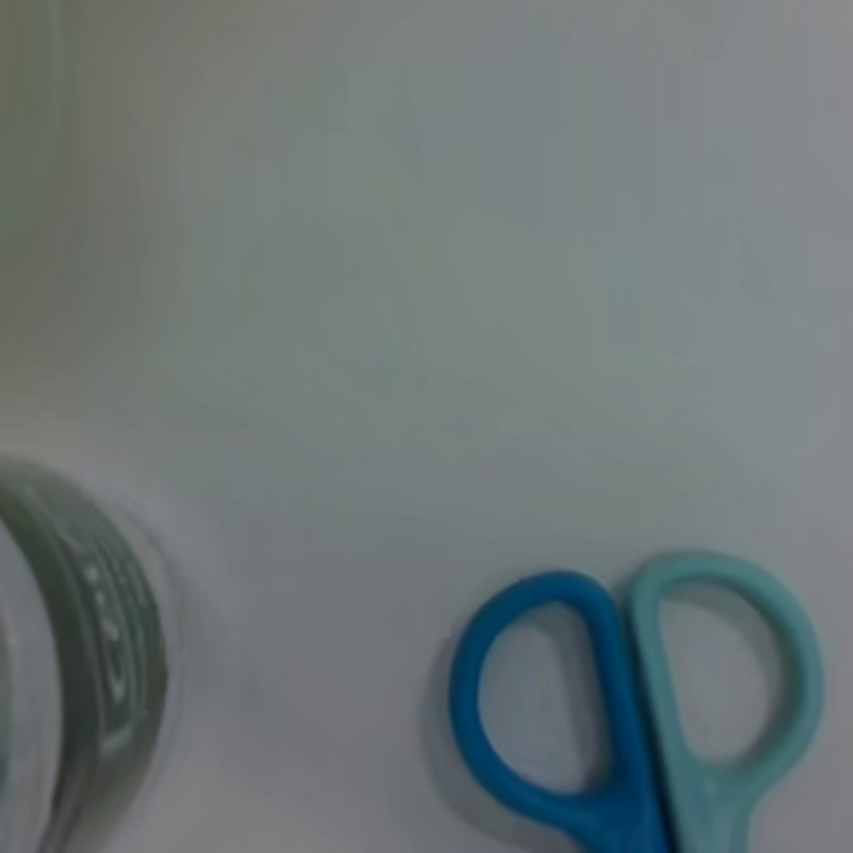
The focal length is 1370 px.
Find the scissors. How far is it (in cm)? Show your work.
Pixel: (665, 797)
Edge pixels: (449, 703), (822, 703)
Apparent size = 822 − 449 = 373 px
True size ≈ 5.4 cm
Distance = focal length × true size ÷ apparent size = 1370 × 5.4 ÷ 373 = 19.8 cm
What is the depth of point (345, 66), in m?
0.221
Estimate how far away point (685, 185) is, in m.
0.215
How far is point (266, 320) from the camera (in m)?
0.214
